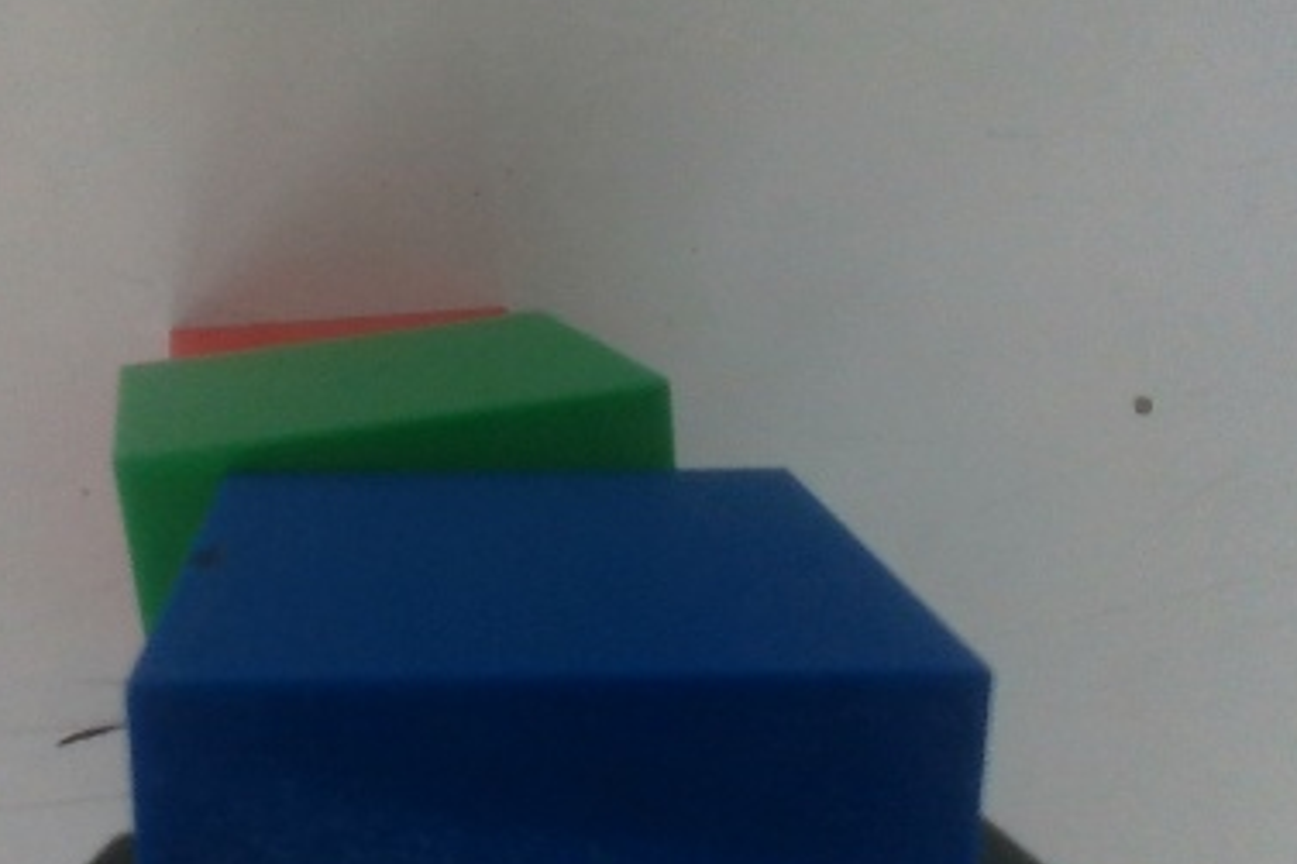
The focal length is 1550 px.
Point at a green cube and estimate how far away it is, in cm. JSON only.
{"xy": [380, 456], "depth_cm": 14.0}
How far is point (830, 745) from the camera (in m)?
0.099
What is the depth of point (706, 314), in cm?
23.6
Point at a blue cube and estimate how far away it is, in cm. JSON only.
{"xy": [555, 810], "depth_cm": 9.3}
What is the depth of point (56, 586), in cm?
22.7
